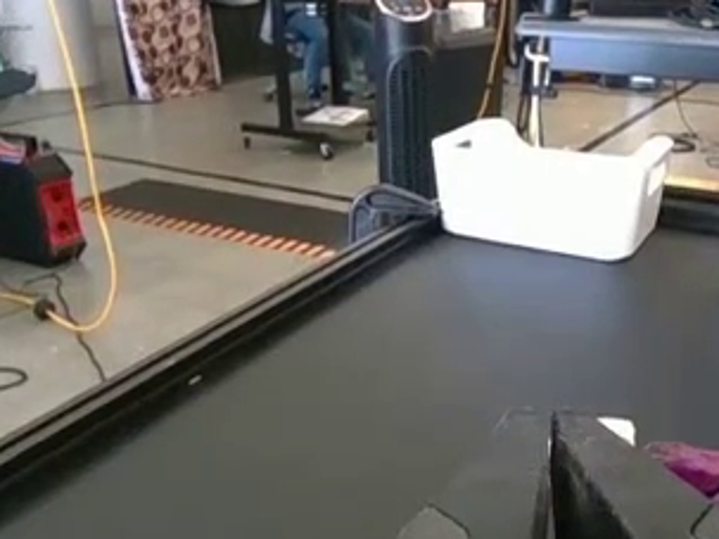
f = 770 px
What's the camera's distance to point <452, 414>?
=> Roughly 17 in.
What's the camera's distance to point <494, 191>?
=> Roughly 26 in.
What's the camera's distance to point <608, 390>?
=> Roughly 18 in.
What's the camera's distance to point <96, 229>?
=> Roughly 138 in.
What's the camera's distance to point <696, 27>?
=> Roughly 43 in.
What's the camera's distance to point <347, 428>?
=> Roughly 17 in.
